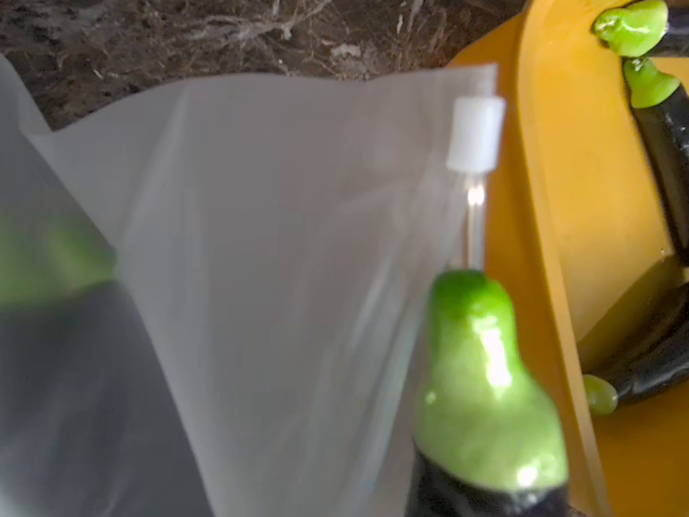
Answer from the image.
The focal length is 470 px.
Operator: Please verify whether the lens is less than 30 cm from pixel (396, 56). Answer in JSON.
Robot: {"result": true}
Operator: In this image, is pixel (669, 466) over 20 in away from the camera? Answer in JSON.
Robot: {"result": false}
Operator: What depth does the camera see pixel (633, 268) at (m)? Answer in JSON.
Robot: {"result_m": 0.349}
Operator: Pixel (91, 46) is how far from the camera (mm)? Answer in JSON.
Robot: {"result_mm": 166}
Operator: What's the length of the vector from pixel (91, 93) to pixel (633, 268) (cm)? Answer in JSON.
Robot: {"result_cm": 34.7}
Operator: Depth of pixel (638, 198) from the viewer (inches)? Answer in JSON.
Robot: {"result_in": 13.8}
